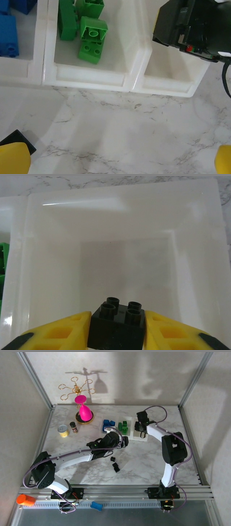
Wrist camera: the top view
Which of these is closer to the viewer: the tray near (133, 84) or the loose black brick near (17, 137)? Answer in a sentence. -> Comparing the tray near (133, 84) and the loose black brick near (17, 137), the smaller distance from the camera belongs to the loose black brick.
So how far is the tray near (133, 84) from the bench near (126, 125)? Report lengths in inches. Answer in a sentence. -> The actual distance between the tray near (133, 84) and the bench near (126, 125) is close to 2.5 inches.
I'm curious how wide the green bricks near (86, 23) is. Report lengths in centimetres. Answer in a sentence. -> To grasp the green bricks near (86, 23), the gripper must open about 3.6 centimetres.
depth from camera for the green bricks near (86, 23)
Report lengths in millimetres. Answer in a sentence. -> The green bricks near (86, 23) has a depth from the camera of 246 millimetres.
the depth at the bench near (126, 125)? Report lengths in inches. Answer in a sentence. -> From the viewpoint of this photo, the bench near (126, 125) is 11.2 inches away.
